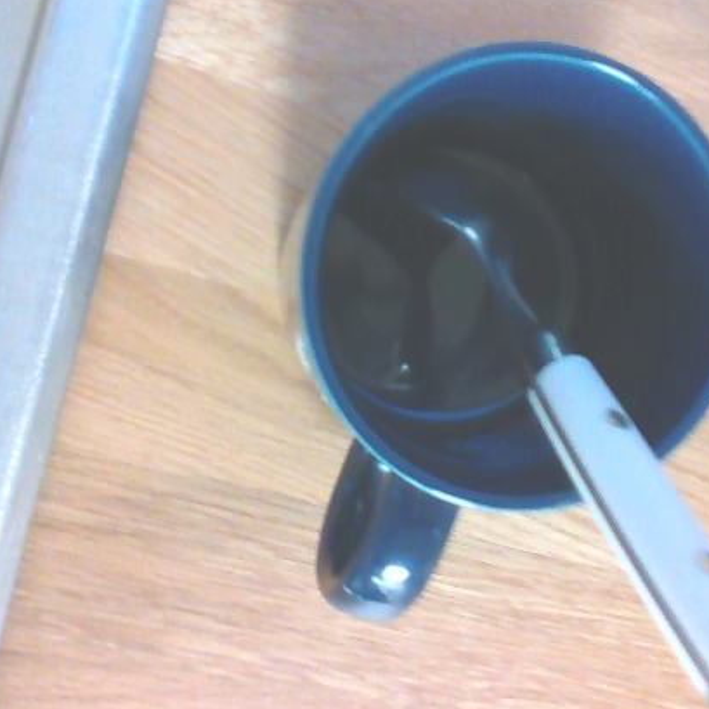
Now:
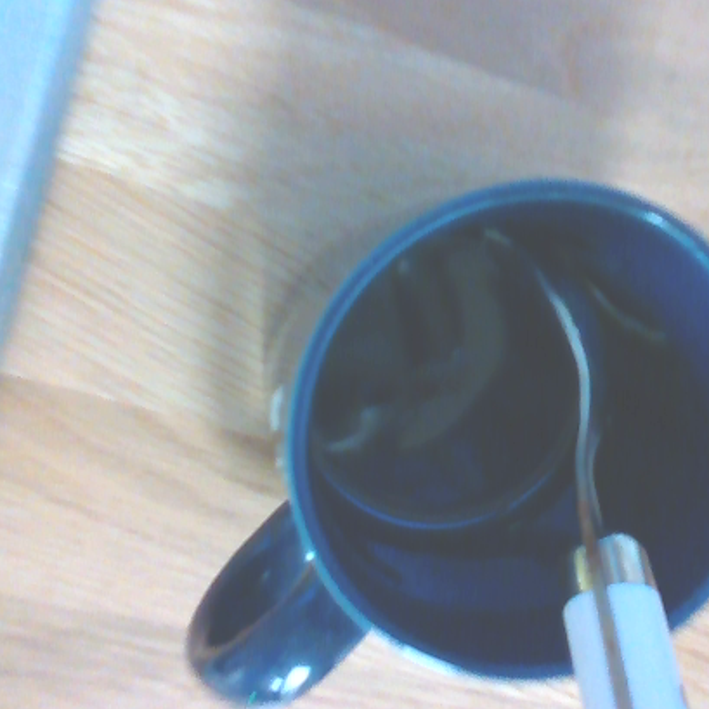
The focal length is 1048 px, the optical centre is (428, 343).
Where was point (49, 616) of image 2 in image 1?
[150, 478]
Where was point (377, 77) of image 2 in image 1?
out of view
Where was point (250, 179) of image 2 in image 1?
[325, 75]
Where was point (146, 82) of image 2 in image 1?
out of view
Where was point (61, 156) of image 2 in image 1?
[159, 56]
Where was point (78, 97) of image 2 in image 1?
[175, 3]
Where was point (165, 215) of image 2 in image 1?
[250, 108]
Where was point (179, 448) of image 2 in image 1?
[265, 322]
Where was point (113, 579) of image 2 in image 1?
[208, 444]
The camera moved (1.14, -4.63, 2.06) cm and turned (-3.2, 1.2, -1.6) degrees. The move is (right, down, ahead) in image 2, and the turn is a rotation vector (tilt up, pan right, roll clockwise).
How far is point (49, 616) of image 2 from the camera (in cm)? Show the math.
Same point in image 1: (150, 478)
Lens distortion: small
Without the rotation = (150, 478) rotated by (3.2, -1.2, 1.6) degrees = (125, 411)
Parallax in y = 411 - 616 = -205 px
Pixels from centre = 411 - 343 = 68 px
Depth = (focal length * move down - pixels from centre * move ahead) / parallax = (1048 * (-4.63) - 68 * 2.06) / (-205) = (-4852.24 - 140.08) / (-205) = -4992.32 / (-205) = 24.4 cm
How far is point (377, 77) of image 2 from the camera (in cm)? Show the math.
Same point in image 1: out of view, so can't triangulate
Depth: about 24.9 cm
